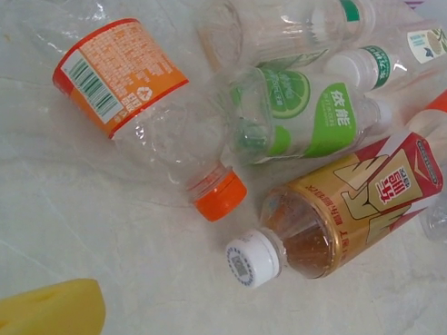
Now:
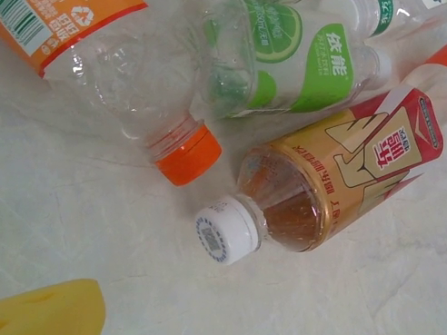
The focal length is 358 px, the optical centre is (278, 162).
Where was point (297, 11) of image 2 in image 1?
[305, 75]
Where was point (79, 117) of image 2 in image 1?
[132, 168]
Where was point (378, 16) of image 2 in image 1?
[377, 73]
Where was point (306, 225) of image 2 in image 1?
[320, 253]
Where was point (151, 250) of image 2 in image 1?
[188, 278]
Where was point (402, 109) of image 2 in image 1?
[402, 151]
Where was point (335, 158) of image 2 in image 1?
[342, 195]
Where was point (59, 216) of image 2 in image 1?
[117, 248]
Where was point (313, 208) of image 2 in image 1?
[325, 237]
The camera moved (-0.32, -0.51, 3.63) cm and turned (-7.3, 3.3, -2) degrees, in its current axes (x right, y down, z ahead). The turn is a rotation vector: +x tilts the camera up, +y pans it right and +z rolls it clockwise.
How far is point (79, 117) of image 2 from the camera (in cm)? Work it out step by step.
Match in image 1: (132, 168)
Lens distortion: small
With the camera's turn undone = (132, 168) rotated by (7.3, -3.3, 2) degrees = (107, 116)
Parallax in x = 107 - 79 = 28 px
Pixels from centre = 107 - 278 = -171 px
Depth = (focal length × move right - pixels from centre × move ahead) / parallax = (358 × (-0.32) - (-171) × 3.63) / 28 = (-114.56 - (-620.73)) / 28 = 506.17 / 28 = 18.1 cm
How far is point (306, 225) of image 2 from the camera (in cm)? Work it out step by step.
Match in image 1: (320, 253)
Lens distortion: small
With the camera's turn undone = (320, 253) rotated by (7.3, -3.3, 2) degrees = (296, 206)
Parallax in y = 206 - 225 = -19 px
Pixels from centre = 206 - 162 = 44 px
Depth = (focal length × move down - pixels from centre × move ahead) / parallax = (358 × (-0.51) - 44 × 3.63) / (-19) = (-182.58 - 159.72) / (-19) = -342.3 / (-19) = 18.0 cm
